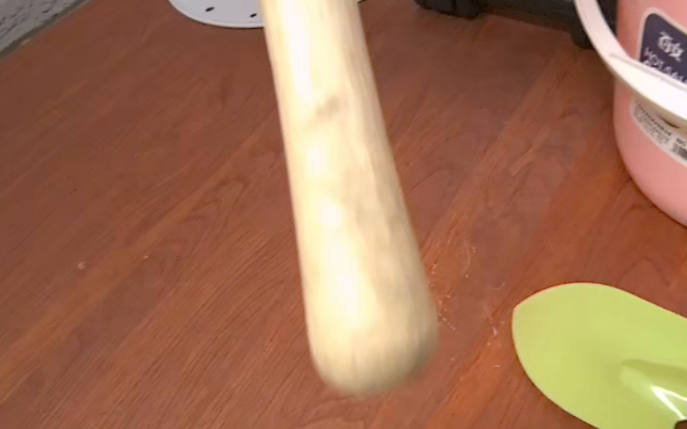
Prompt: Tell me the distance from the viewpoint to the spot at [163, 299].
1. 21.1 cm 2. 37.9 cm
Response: 2.

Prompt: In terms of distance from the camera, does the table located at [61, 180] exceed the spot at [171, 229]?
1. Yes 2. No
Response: 1.

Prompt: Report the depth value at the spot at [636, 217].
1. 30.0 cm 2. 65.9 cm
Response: 1.

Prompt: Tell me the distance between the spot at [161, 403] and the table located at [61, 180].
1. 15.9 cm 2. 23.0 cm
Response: 2.

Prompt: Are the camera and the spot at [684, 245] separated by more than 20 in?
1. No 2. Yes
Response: 1.

